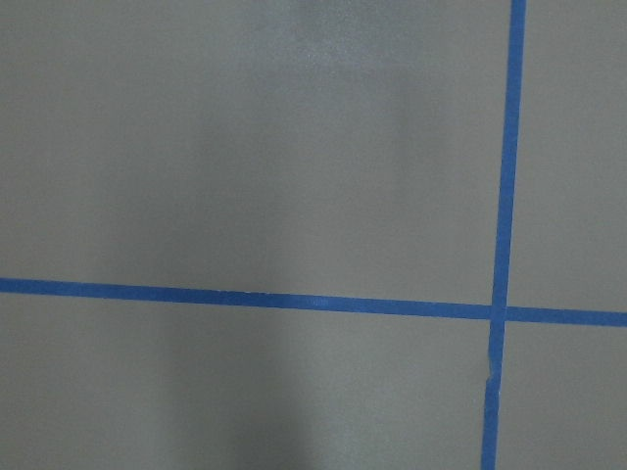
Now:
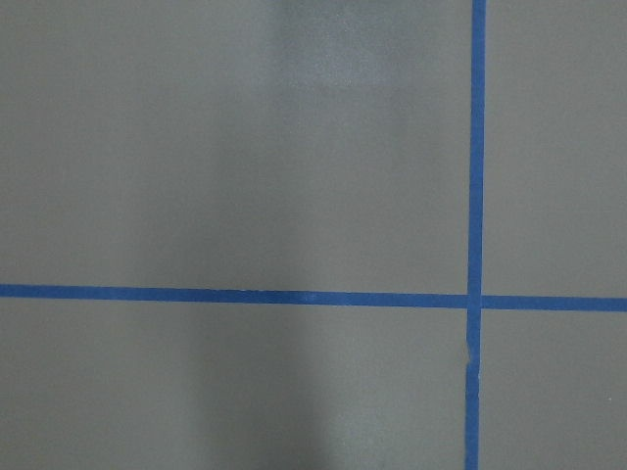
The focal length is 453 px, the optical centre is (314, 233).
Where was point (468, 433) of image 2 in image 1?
[485, 452]
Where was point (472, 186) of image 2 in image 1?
[503, 188]
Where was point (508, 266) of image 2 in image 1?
[537, 276]
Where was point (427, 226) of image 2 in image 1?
[452, 230]
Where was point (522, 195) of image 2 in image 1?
[556, 199]
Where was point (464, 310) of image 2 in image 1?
[487, 322]
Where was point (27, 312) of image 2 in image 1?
out of view
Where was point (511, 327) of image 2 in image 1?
[536, 341]
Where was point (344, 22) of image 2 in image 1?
out of view
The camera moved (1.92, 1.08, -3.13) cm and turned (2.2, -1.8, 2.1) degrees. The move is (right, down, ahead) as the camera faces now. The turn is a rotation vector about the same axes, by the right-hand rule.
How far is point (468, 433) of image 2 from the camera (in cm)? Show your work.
In image 1: (485, 452)
Lens distortion: small
Corrected for the turn = (485, 452) rotated by (-2.2, 1.8, -2.1) degrees = (514, 470)
Disparity in x = 514 - 468 = 46 px
Pixels from centre = 514 - 314 = 200 px
Depth = (focal length * move right - pixels from centre * move ahead) / disparity = (453 * 1.92 - 200 * (-3.13)) / 46 = (869.76 - (-626)) / 46 = 1495.76 / 46 = 32.5 cm
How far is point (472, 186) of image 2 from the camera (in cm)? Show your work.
In image 1: (503, 188)
Lens distortion: small
Corrected for the turn = (503, 188) rotated by (-2.2, 1.8, -2.1) degrees = (518, 198)
Disparity in x = 518 - 472 = 46 px
Pixels from centre = 518 - 314 = 204 px
Depth = (focal length * move right - pixels from centre * move ahead) / disparity = (453 * 1.92 - 204 * (-3.13)) / 46 = (869.76 - (-638.52)) / 46 = 1508.28 / 46 = 32.8 cm
